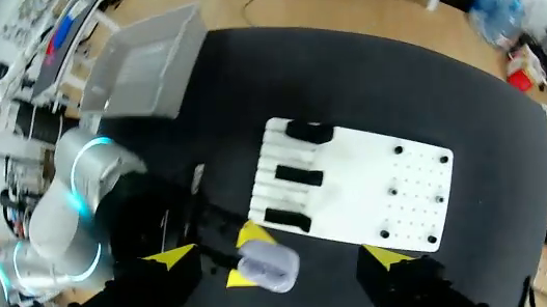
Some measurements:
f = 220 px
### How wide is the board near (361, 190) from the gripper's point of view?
16.0 cm.

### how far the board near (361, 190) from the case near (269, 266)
18.0 cm.

